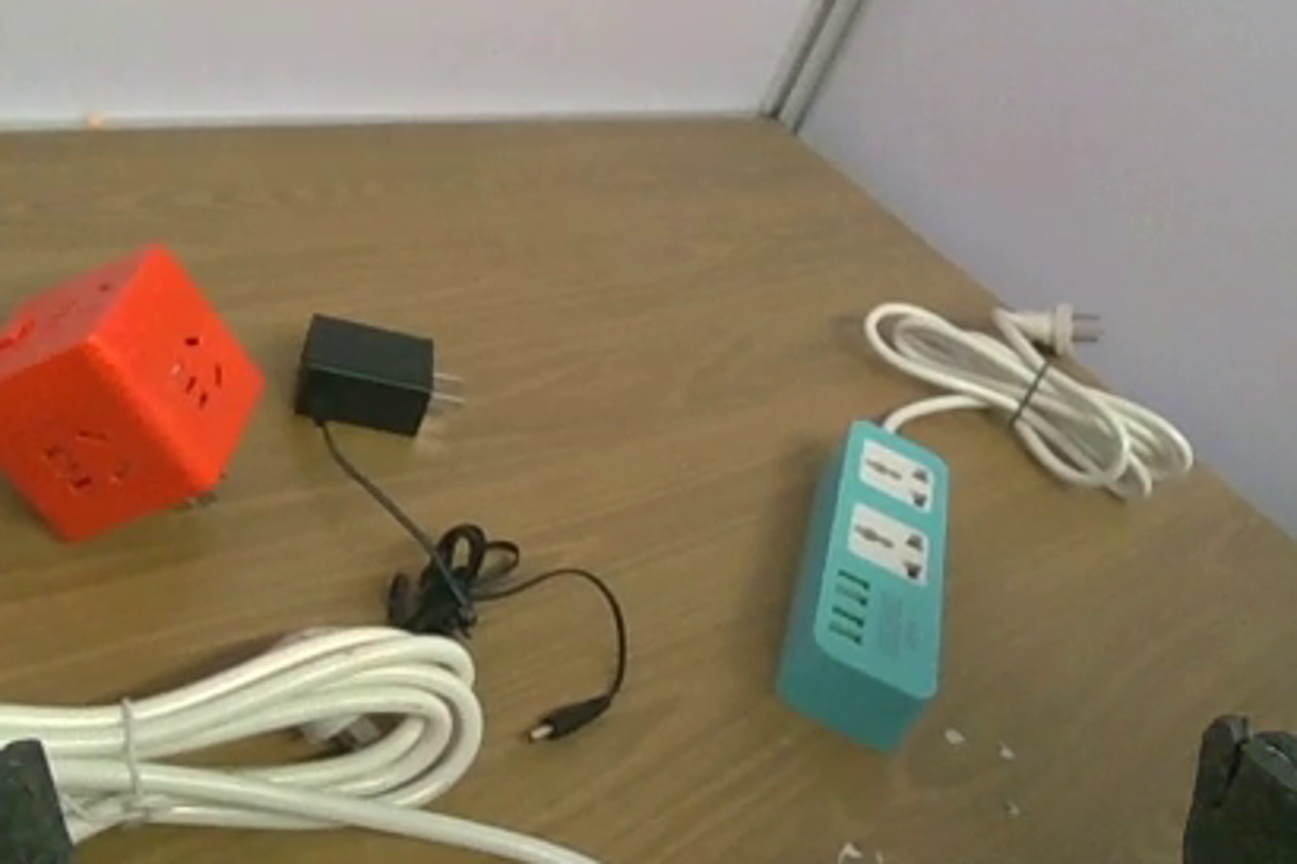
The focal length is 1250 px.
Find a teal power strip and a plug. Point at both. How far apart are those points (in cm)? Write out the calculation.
Teal power strip: pixel (862, 650), depth ≈ 43.9 cm
Plug: pixel (371, 378), depth ≈ 46.5 cm
Gap in the image plane ≈ 20.3 cm
Depth gap = 46.5 − 43.9 = 2.6 cm
Distance = √(gap in the image plane² + depth gap²) = √(20.3² + 2.6²) = 20.5 cm
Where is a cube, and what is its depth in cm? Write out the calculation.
Pixel: (109, 397)
Edges: (9, 483), (217, 317)
Span in pixels = √((217 − 9)² + (483 − 317)²) = 266 px
Actual span ≈ 7.8 cm
Depth = focal length × actual span / span in pixels = 1250 × 7.8 / 266 = 36.7 cm
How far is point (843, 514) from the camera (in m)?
0.500
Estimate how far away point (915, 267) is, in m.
0.797
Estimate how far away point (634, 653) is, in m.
0.440
